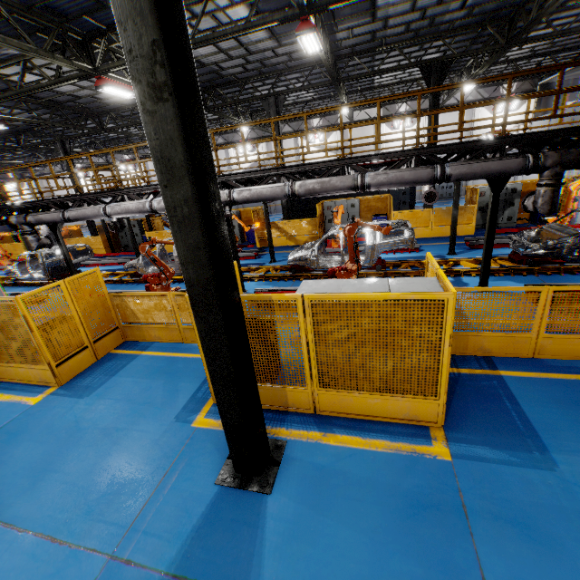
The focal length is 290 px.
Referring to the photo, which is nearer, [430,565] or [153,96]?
[153,96]

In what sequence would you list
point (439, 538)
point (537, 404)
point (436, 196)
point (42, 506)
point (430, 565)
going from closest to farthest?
point (430, 565) < point (439, 538) < point (42, 506) < point (537, 404) < point (436, 196)

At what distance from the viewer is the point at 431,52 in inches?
614

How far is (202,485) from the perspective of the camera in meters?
4.08

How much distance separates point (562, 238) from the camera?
8.81 metres

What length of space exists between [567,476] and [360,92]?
24.3m

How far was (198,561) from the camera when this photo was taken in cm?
325

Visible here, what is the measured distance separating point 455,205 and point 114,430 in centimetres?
1299

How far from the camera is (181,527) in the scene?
3.59m

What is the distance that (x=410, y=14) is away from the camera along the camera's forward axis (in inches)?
439

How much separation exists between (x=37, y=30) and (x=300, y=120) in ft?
78.6

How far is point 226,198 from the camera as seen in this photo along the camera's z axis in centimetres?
915

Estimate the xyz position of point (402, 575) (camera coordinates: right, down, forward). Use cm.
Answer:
(114, 289, 293)

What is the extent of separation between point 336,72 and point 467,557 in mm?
18226

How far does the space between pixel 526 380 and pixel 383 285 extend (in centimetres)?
340

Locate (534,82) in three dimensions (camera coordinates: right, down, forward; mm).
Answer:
(20357, -17260, 24172)

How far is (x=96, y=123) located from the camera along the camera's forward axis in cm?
1862

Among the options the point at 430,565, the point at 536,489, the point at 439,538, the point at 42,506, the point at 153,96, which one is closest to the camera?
the point at 153,96

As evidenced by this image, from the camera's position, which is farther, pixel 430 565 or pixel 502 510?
pixel 502 510

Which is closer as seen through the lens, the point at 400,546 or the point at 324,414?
the point at 400,546

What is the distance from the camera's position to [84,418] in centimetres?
562

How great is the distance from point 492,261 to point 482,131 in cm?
2301

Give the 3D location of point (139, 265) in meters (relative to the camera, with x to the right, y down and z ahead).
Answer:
(-6.87, -1.13, 13.20)
